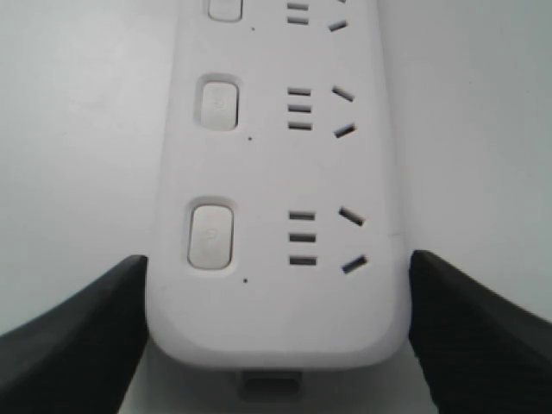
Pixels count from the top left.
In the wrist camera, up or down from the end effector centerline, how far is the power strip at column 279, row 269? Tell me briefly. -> That's 0.014 meters up, gripper frame.
